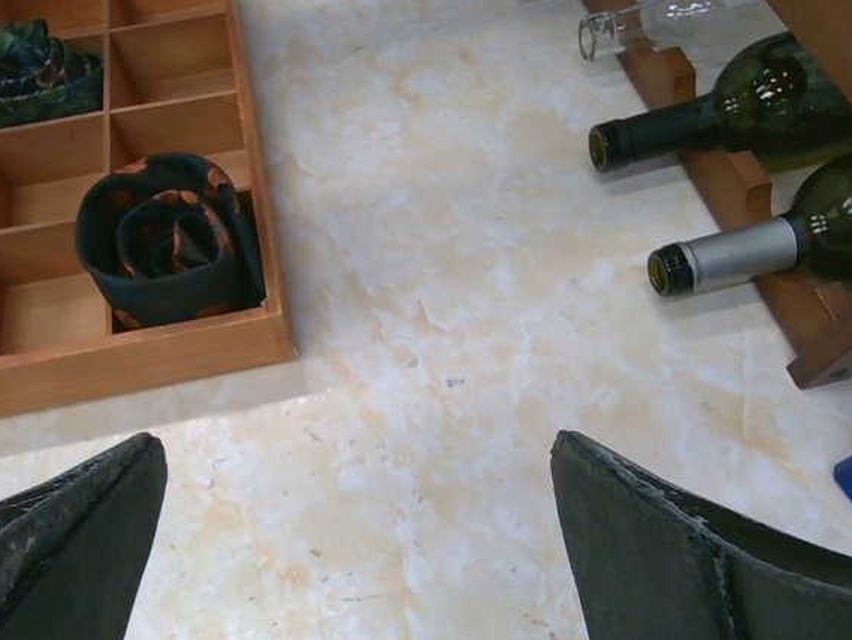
<question>If someone blew on the wine rack located at (843, 329) from the side facing away from the middle of the photo, which way would it drift in the image, right or left?</question>
<answer>Left</answer>
<question>From the middle of the image, which direction, left or right, should a sideways sweep go so that it meets the wine rack located at (843, 329) on its way to the border?</question>
<answer>Right</answer>
